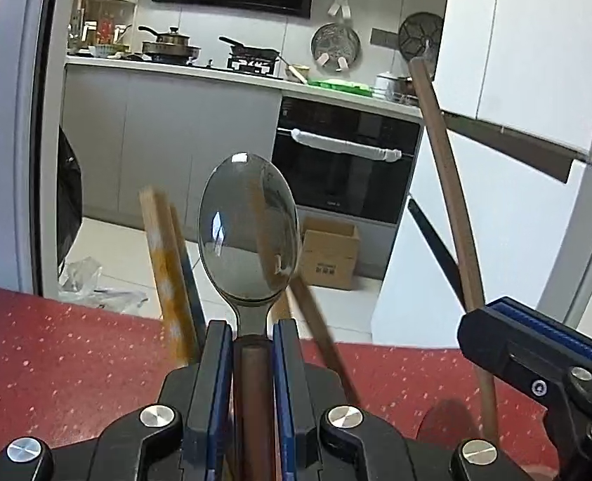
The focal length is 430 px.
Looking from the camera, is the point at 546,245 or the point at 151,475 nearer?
the point at 151,475

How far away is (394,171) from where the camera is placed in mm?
1793

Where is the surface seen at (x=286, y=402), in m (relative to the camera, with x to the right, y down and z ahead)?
(-0.001, 0.034, 0.087)

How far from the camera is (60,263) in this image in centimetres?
74.7

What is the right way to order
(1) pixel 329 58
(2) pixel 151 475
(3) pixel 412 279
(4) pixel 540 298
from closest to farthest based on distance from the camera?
(2) pixel 151 475, (4) pixel 540 298, (3) pixel 412 279, (1) pixel 329 58

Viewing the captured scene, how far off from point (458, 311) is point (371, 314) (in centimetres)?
90.0

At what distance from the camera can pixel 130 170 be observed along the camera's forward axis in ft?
6.091

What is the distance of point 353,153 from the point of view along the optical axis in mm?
1736

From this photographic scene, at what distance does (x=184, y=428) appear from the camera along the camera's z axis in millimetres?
78

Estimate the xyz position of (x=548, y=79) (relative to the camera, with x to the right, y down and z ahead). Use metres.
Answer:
(0.382, -0.231, 0.535)

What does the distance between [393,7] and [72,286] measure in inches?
80.66

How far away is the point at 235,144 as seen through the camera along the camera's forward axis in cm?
178.8

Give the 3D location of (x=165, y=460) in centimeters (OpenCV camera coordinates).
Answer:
(-2.4, 4.2, 7.2)

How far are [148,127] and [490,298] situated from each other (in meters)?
1.595

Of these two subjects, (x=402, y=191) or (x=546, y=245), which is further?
(x=402, y=191)

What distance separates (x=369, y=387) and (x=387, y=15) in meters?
2.114

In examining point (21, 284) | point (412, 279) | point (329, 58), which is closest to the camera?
point (21, 284)

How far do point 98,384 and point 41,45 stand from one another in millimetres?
339

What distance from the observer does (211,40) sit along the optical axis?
2.054m

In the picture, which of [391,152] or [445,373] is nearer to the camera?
[445,373]

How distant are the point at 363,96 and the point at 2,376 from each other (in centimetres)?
163.6

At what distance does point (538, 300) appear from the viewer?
497 mm

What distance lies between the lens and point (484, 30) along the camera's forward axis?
31.75 inches
